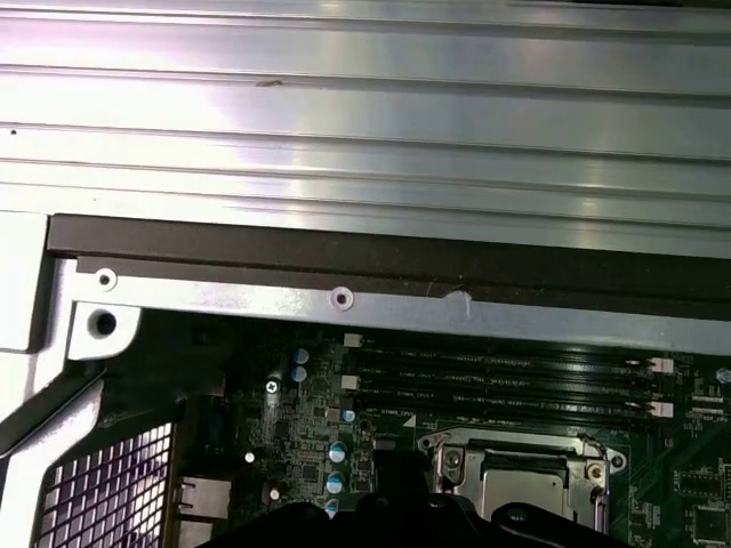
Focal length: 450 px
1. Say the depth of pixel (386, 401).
roughly 232 mm
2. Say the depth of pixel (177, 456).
roughly 205 mm
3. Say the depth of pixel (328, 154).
roughly 273 mm
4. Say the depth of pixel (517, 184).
roughly 264 mm
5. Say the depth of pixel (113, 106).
roughly 285 mm
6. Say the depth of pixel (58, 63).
roughly 289 mm
